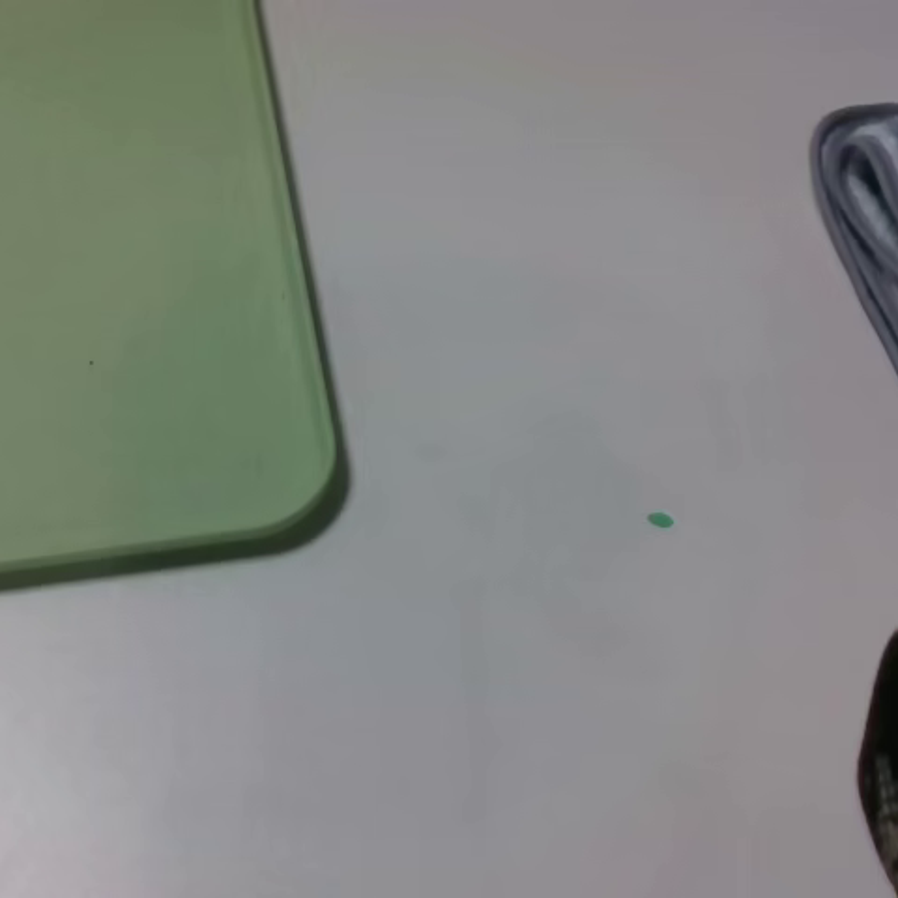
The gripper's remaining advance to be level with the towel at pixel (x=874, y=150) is 36.7 centimeters.
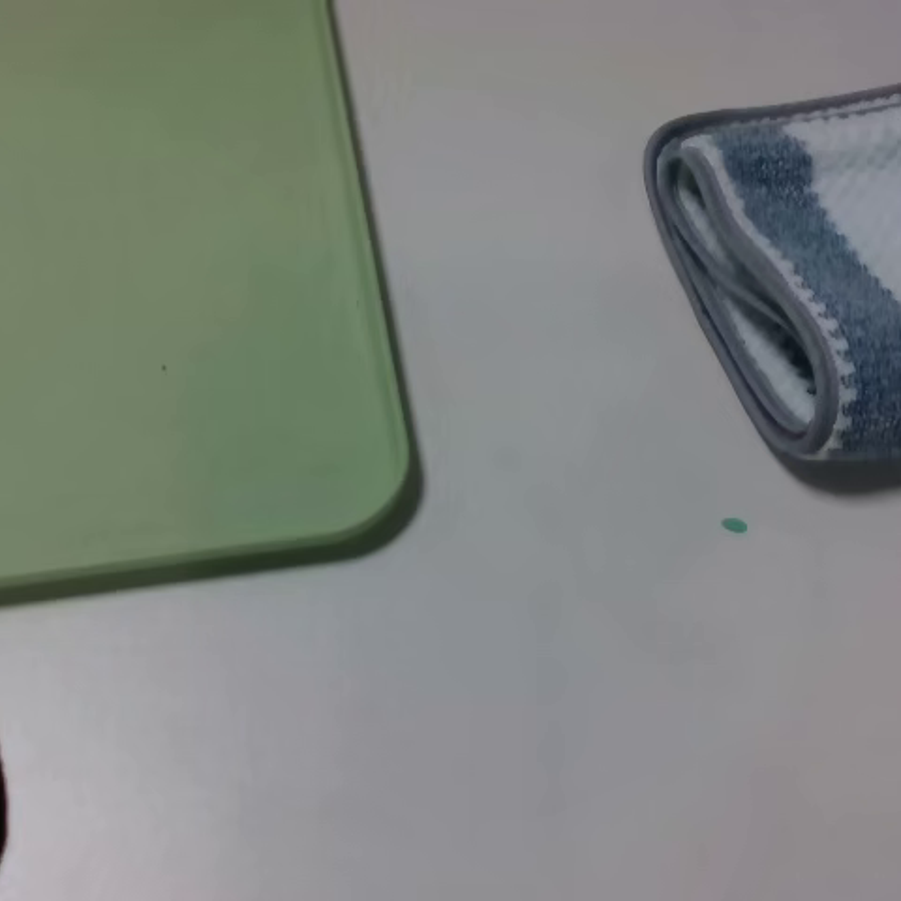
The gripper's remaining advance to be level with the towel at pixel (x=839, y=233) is 33.4 centimeters.
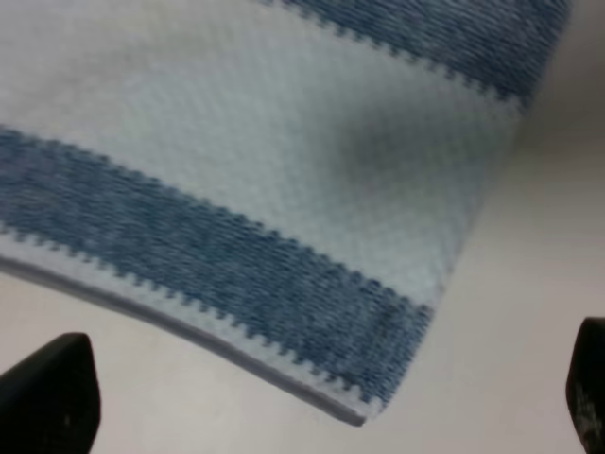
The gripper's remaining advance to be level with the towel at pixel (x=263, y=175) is 13.7 centimeters.
